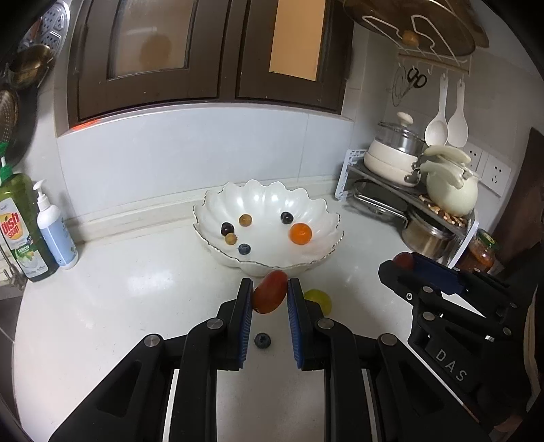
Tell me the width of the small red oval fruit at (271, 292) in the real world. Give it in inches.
0.7in.
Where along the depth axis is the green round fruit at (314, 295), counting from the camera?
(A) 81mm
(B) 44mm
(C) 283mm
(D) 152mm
C
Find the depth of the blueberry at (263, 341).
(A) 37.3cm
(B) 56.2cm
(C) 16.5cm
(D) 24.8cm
D
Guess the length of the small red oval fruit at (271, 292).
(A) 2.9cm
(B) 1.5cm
A
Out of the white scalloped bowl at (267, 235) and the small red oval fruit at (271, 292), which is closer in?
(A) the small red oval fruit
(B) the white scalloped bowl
A
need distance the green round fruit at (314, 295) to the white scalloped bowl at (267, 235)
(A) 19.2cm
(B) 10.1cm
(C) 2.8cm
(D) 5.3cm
A
